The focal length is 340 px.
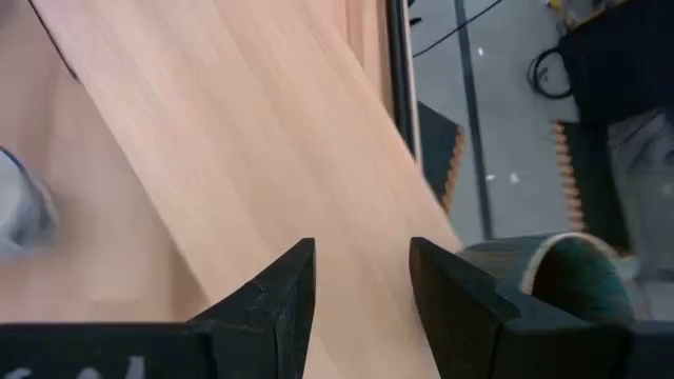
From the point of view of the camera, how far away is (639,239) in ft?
6.028

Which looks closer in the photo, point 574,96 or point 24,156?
point 24,156

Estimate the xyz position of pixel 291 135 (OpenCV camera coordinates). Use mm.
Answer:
(-33, -43, 261)

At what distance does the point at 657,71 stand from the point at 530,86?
1.861 feet

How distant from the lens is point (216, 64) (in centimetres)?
24.9

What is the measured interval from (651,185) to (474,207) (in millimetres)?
1298

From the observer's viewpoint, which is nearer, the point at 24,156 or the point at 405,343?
the point at 405,343

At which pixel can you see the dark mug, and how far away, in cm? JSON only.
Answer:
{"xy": [563, 276], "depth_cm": 22.0}

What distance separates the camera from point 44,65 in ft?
1.095

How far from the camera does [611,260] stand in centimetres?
20.2

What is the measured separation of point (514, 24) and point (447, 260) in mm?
2389

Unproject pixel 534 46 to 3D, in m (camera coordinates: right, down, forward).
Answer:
(1.196, -0.866, 2.017)

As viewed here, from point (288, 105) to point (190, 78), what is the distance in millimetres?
72

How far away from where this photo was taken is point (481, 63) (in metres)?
1.808

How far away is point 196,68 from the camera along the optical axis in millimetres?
243

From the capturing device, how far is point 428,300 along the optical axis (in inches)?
3.55

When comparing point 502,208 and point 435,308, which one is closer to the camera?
point 435,308

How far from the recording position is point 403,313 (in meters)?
0.269
